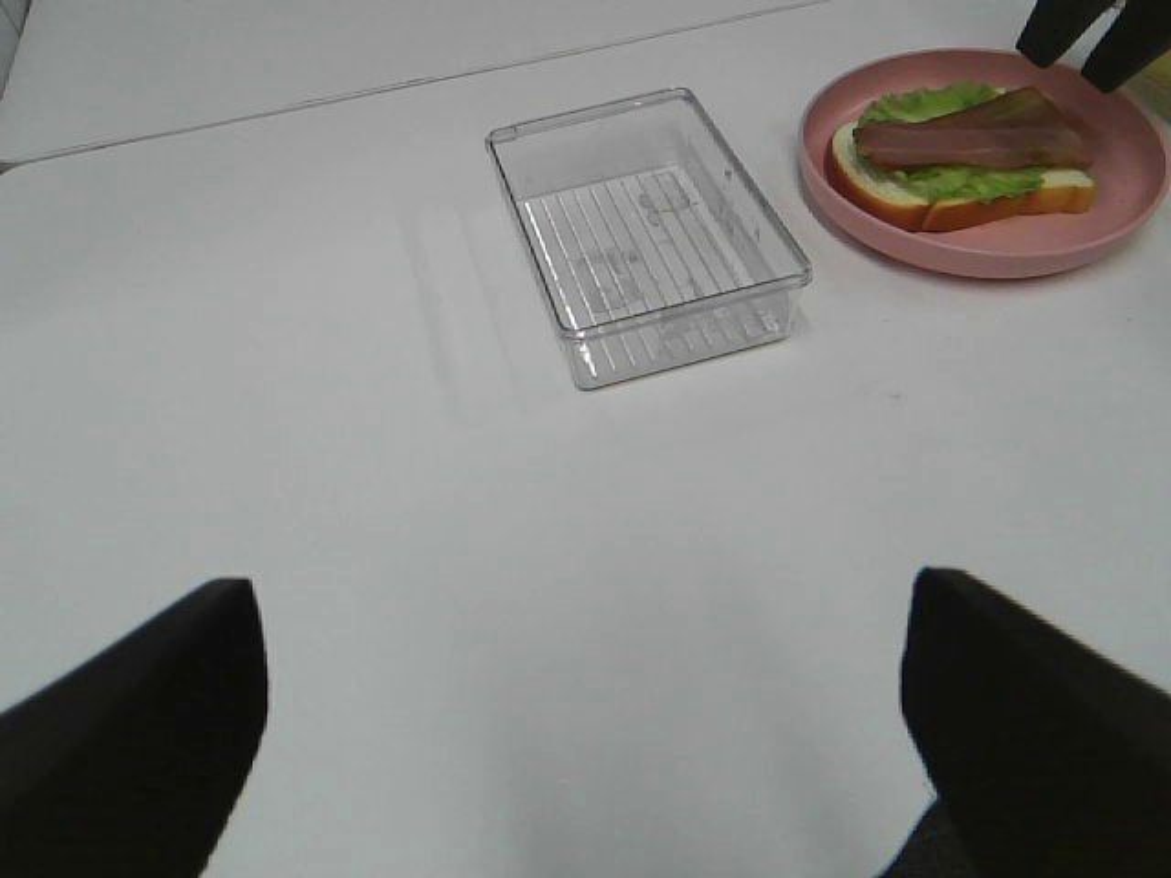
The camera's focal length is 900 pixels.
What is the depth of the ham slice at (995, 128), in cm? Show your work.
True span ~ 12.3 cm
Opposite edges: (860, 128), (1073, 128)
Span in pixels = 1073 - 860 = 213 px
Distance from the camera = focal length * true span / span in pixels = 900 * 12.3 / 213 = 52.0 cm
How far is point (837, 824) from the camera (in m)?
0.329
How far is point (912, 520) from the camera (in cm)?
41.0
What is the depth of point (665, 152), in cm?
59.4
